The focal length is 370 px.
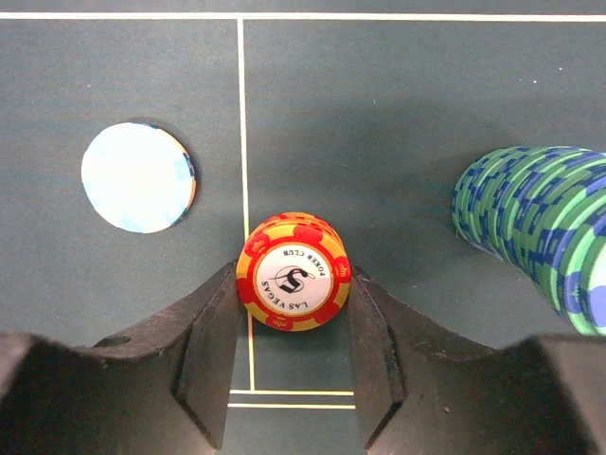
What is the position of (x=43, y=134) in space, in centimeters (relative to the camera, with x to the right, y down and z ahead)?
(-9.5, -3.4, 13.6)

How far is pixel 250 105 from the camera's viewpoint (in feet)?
0.44

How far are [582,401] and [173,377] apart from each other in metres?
0.06

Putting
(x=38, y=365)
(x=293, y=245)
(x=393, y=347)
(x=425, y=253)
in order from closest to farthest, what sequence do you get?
(x=38, y=365) < (x=393, y=347) < (x=293, y=245) < (x=425, y=253)

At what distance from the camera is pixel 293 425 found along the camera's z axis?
0.17 metres

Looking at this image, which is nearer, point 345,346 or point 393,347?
point 393,347

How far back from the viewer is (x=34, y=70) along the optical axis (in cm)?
13.0

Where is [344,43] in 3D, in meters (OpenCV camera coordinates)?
(0.015, -0.063, 0.127)

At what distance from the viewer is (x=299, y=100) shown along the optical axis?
13.2 centimetres

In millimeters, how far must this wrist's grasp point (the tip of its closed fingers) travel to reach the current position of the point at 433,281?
56

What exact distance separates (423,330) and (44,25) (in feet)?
0.50

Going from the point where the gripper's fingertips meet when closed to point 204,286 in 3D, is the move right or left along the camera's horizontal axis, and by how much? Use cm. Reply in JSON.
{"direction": "left", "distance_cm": 2.7}

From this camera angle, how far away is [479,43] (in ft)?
0.41

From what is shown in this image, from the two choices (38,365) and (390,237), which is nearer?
(38,365)

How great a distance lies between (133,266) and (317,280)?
76mm

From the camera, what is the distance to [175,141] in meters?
0.13

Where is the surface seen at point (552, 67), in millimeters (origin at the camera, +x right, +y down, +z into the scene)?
(87, -55, 128)

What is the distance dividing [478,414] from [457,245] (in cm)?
10.8

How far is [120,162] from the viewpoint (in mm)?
132

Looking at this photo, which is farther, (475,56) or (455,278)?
(455,278)

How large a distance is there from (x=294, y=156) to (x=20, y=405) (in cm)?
11.4

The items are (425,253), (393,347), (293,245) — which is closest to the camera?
(393,347)

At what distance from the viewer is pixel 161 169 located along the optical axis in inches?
5.21

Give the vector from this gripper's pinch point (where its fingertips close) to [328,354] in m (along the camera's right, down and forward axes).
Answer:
(0.015, 0.037, 0.011)

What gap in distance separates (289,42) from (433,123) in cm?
5.8

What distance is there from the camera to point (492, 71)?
0.13m

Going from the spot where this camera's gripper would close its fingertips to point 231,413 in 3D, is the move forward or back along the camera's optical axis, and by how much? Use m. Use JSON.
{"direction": "forward", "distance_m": 0.020}
